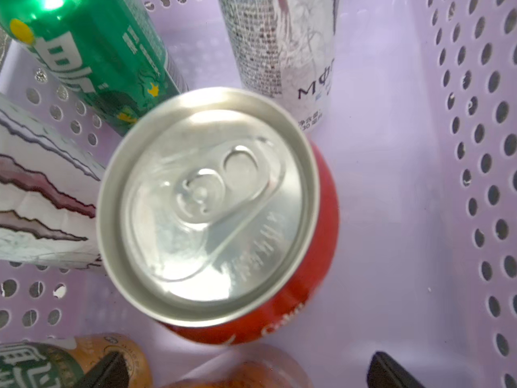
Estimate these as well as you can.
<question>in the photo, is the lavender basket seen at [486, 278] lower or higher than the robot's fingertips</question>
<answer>Higher.</answer>
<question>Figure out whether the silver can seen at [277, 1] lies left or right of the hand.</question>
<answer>Right.</answer>
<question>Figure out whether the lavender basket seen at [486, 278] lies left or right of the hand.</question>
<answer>Right.</answer>
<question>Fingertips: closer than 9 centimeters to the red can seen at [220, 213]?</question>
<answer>Yes.</answer>
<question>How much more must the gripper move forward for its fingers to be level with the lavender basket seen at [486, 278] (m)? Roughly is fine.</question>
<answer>0.03 meters.</answer>
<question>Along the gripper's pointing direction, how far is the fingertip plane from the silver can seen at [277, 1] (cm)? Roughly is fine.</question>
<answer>6 centimeters.</answer>
